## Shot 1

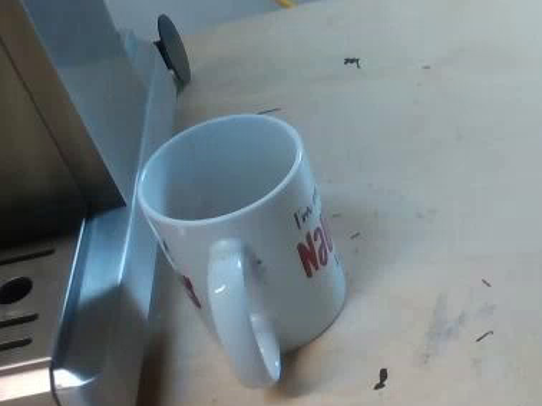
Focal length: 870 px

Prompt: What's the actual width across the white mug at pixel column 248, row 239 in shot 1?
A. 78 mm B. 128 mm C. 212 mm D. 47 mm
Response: A

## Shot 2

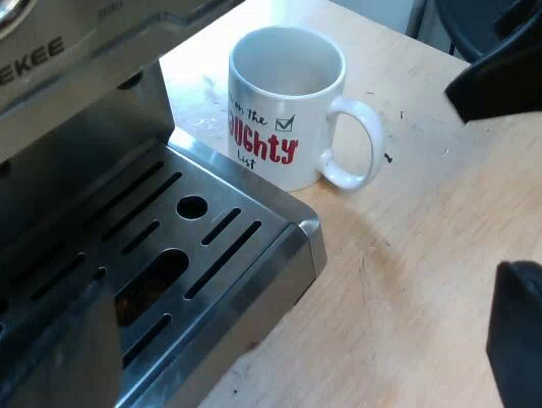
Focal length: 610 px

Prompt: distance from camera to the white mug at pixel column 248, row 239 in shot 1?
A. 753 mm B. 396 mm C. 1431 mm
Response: B

